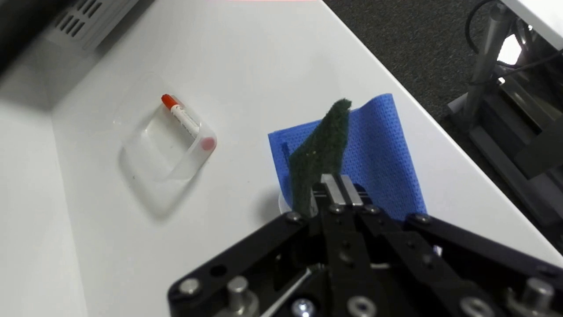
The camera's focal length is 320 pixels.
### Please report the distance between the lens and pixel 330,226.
11.6 cm

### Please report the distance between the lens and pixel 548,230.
100.7 cm

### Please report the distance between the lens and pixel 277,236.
10.8 cm

